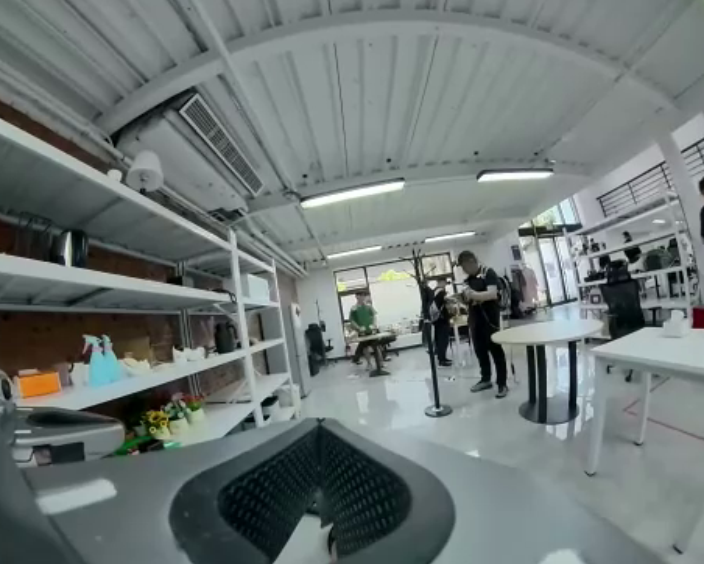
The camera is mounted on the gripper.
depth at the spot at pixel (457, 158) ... 2.75 m.
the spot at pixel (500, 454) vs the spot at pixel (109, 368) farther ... The spot at pixel (500, 454).
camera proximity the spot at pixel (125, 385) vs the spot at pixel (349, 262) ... The spot at pixel (125, 385).
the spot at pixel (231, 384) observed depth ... 2.11 m.
